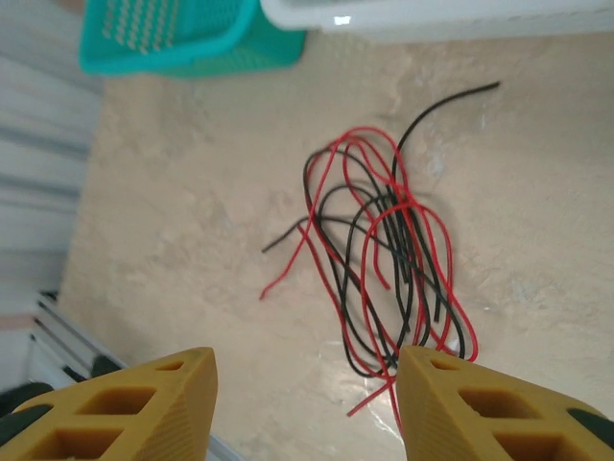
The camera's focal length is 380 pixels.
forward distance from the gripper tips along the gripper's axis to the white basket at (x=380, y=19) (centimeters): 17.1
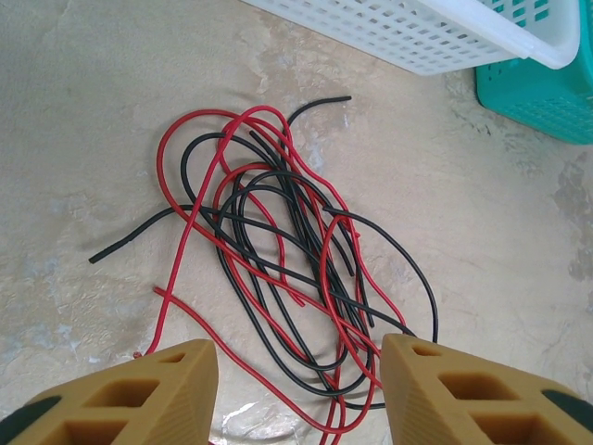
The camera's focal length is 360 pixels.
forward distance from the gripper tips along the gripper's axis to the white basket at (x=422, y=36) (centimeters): 20.1
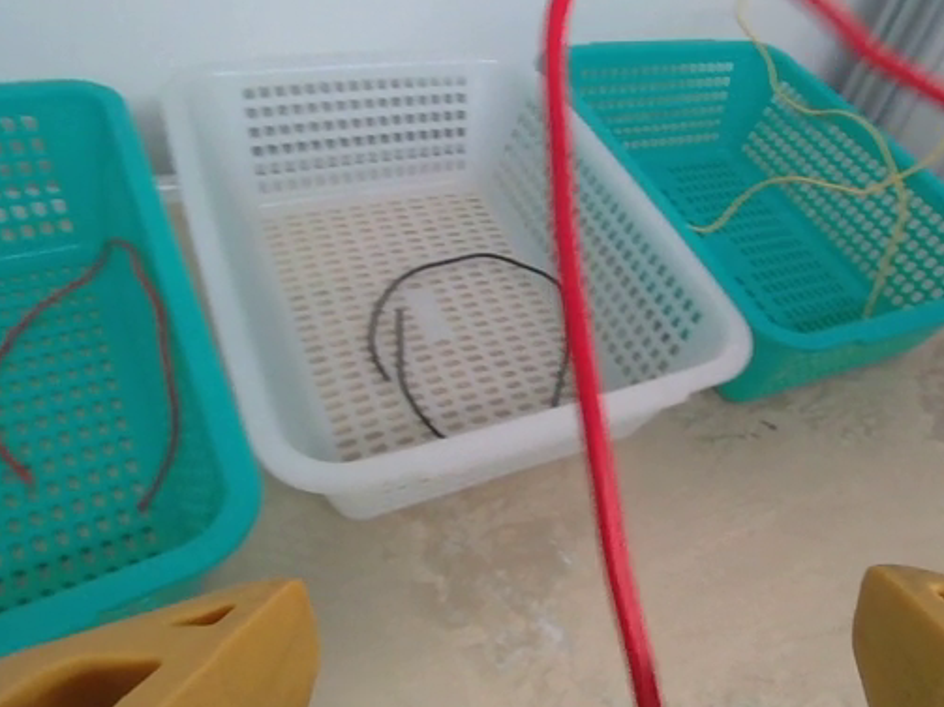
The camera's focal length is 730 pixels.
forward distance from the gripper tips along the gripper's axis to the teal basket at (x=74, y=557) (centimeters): 19.8
